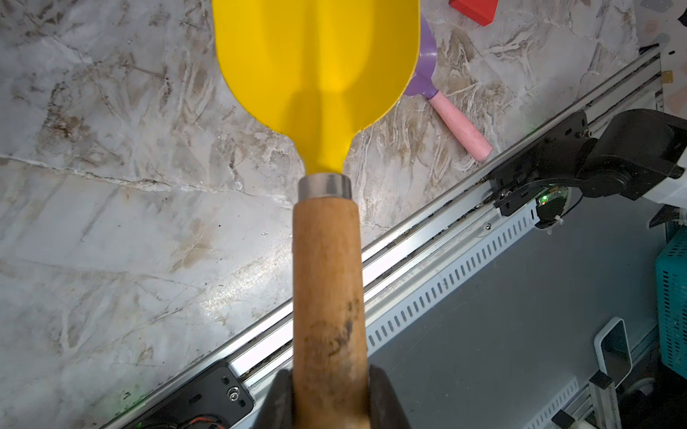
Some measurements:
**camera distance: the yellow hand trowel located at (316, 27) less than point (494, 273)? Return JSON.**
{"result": true}

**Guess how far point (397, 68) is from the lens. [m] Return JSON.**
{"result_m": 0.110}

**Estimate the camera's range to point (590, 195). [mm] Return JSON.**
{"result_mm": 406}

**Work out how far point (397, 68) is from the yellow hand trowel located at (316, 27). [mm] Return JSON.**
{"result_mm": 32}

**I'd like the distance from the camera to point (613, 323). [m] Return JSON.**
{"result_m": 0.615}

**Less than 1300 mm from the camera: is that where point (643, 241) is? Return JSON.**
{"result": true}

